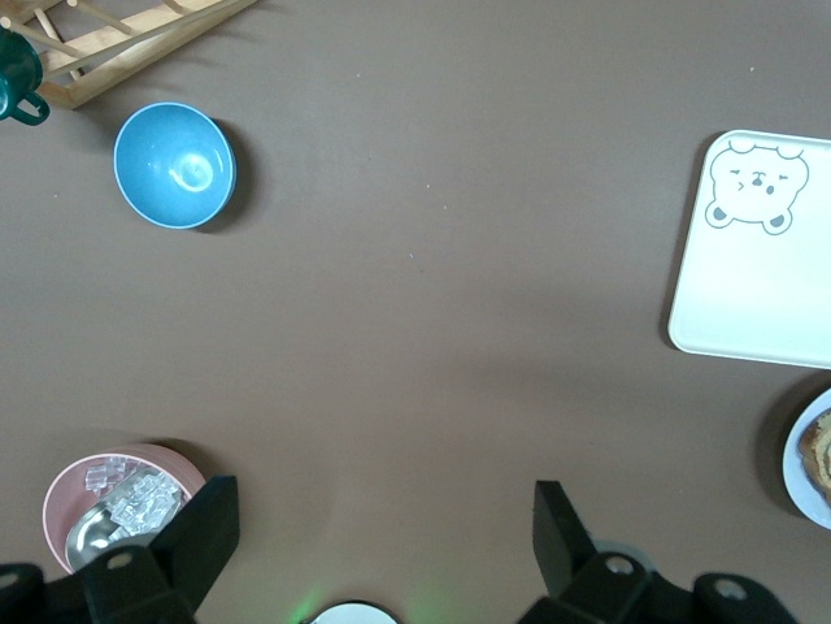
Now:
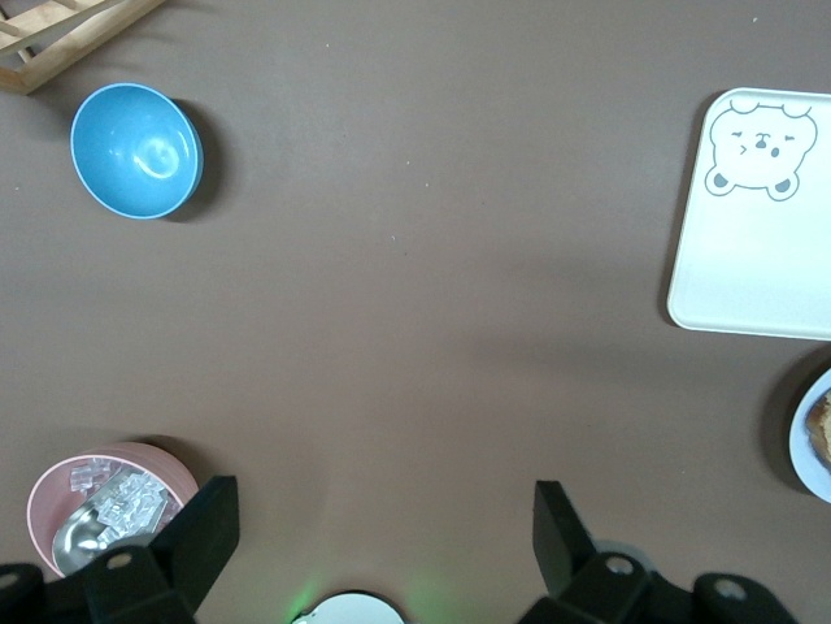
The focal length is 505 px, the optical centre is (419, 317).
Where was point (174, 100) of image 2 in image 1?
[213, 119]
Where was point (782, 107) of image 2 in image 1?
[776, 148]
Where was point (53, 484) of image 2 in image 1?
[69, 483]
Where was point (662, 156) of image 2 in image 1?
[666, 189]
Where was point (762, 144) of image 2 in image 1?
[758, 182]
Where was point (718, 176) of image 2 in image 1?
[717, 209]
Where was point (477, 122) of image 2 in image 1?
[494, 151]
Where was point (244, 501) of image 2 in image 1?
[253, 506]
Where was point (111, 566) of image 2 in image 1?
on the gripper
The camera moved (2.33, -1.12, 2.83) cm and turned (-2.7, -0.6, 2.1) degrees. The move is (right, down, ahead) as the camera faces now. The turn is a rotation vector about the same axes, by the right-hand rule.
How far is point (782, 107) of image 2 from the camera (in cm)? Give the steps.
In image 1: (776, 148)
Lens distortion: small
With the camera's turn undone = (776, 148) rotated by (2.7, 0.6, -2.1) degrees = (783, 106)
Shift in x = 783 − 782 = 1 px, too small to triangulate
Depth by eye ≈ 53.8 cm
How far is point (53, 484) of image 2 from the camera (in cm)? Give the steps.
In image 1: (69, 483)
Lens distortion: small
With the camera's turn undone = (69, 483) rotated by (2.7, 0.6, -2.1) degrees = (88, 468)
Shift in x = 88 − 53 = 35 px
Pixels from centre = 88 − 419 = -331 px
Depth = (focal length × move right − pixels from centre × move ahead) / shift = (505 × 2.33 − (-331) × 2.83) / 35 = (1176.65 − (-936.73)) / 35 = 2113.38 / 35 = 60.4 cm
